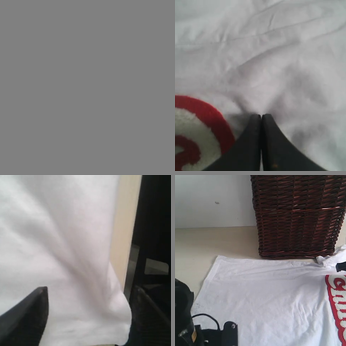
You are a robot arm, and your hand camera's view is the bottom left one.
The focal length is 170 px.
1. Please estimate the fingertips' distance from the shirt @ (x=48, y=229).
2.3 inches
